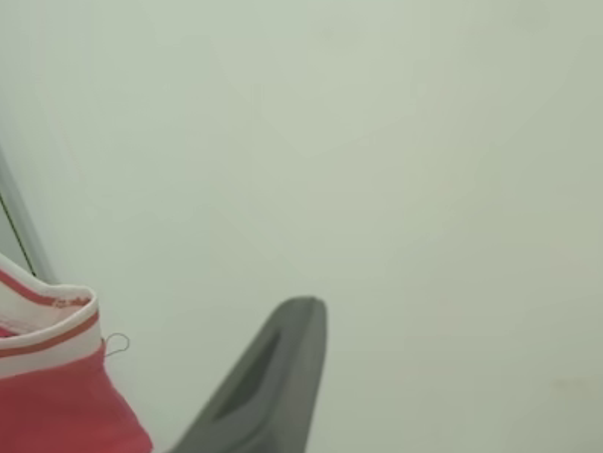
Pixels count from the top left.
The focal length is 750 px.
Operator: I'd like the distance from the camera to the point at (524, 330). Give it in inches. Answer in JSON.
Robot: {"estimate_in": 28.4}
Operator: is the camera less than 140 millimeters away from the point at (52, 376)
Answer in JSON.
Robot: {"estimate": false}
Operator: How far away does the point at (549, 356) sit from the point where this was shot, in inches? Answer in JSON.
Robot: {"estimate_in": 28.3}
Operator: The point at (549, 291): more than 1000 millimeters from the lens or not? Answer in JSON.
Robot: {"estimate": false}
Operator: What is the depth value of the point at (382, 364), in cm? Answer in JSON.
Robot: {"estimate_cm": 83.4}
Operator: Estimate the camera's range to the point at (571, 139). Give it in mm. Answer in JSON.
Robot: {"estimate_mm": 623}
